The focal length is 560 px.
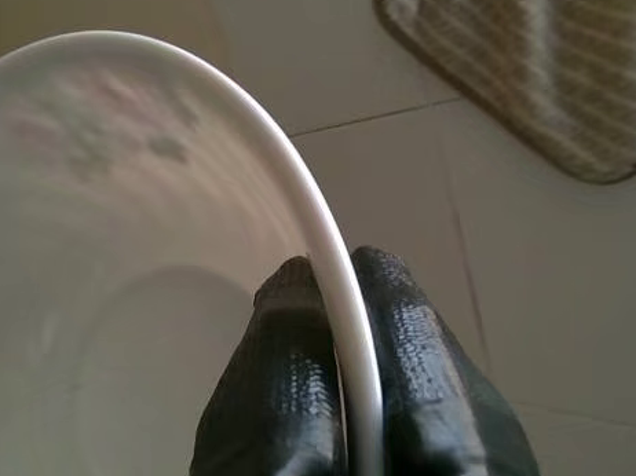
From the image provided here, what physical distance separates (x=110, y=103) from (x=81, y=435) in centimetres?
8.5

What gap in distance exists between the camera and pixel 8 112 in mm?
113

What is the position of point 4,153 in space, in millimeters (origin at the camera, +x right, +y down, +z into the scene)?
(-70, -19, 121)

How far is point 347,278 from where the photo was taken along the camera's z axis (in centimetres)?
6.8

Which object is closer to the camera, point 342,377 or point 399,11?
point 342,377

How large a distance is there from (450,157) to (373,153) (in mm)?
66

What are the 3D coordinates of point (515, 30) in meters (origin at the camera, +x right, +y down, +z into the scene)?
(0.114, -0.120, 0.327)

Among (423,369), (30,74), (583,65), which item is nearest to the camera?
(423,369)

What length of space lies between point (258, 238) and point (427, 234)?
337mm

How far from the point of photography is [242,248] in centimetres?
12.1

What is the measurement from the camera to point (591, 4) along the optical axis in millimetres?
305

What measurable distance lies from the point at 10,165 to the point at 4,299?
0.036m

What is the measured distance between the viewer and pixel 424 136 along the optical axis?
40.6cm

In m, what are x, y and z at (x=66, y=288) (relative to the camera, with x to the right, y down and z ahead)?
(-0.065, 0.013, 0.140)

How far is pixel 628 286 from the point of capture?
35.1cm

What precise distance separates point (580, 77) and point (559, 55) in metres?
0.017

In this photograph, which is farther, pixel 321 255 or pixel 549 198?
pixel 549 198

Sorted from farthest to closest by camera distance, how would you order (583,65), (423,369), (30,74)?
1. (583,65)
2. (30,74)
3. (423,369)

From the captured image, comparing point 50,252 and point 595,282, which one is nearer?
point 50,252

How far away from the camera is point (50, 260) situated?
0.450ft

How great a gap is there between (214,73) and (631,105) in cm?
28.2

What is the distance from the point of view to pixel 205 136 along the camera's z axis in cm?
10.7

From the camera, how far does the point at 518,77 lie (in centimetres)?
33.1
